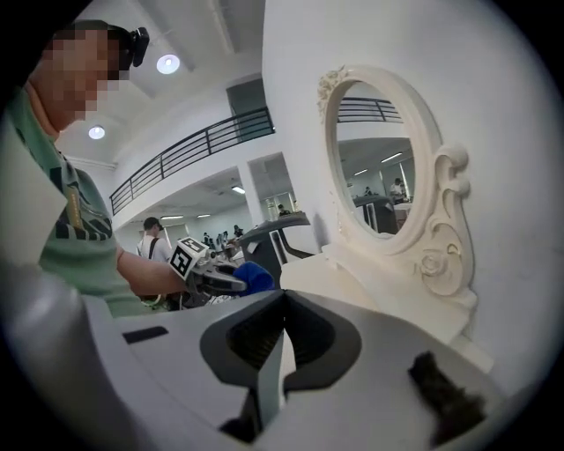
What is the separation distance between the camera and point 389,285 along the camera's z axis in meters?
0.32

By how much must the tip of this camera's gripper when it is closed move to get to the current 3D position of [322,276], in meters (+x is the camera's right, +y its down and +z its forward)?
(0.212, 0.216, 0.553)

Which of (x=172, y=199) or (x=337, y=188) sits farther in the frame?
(x=172, y=199)

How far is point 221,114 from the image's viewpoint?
256.1cm

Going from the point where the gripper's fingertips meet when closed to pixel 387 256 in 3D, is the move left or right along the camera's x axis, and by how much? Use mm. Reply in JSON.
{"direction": "right", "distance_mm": 364}

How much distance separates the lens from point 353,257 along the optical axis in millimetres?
560

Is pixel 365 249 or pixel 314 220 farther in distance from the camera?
pixel 314 220

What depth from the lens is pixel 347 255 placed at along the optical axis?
59.7cm

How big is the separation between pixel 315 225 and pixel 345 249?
2.715 ft

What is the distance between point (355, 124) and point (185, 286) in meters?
3.90

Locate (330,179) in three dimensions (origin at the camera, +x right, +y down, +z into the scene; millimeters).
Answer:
(247, -248, 673)

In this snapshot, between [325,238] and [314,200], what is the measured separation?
393mm

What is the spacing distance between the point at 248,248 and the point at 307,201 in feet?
3.00

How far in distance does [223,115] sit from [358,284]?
4.04 m

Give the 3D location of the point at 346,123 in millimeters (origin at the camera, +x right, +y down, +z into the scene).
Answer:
(1465, -2375, 2491)

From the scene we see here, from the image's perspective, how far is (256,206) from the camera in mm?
2645

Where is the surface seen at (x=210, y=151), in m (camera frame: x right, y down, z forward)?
(-1.719, -1.729, 2.628)

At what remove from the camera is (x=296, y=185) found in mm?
2092

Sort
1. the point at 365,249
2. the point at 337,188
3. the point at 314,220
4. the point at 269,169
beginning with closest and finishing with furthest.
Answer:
the point at 365,249 → the point at 337,188 → the point at 314,220 → the point at 269,169

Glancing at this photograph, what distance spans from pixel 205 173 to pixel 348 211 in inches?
121.16

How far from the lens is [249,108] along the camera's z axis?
2548 mm

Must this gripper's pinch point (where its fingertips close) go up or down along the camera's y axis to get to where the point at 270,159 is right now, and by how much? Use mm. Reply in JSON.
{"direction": "up", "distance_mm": 1556}

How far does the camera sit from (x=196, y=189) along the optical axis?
300.1 cm

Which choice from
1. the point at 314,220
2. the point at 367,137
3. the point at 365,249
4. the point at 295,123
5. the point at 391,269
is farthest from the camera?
the point at 367,137

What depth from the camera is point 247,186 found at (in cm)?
262.2

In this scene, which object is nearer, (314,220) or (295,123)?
(295,123)

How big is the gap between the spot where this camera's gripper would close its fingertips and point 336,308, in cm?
5.2
